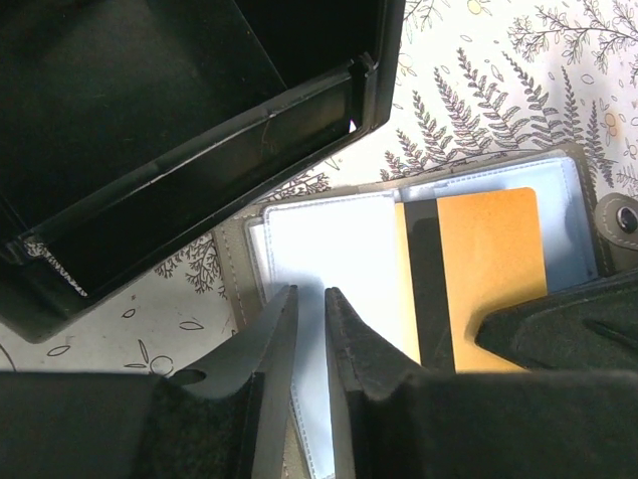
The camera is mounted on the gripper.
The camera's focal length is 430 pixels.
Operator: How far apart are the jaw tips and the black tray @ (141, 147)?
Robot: About 74 mm straight-line.
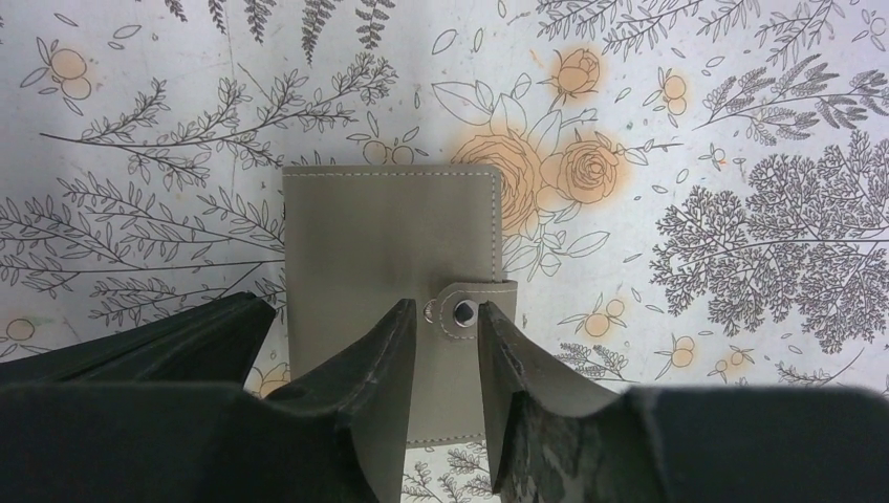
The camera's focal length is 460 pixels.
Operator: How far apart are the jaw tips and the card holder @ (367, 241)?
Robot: About 38 mm straight-line.
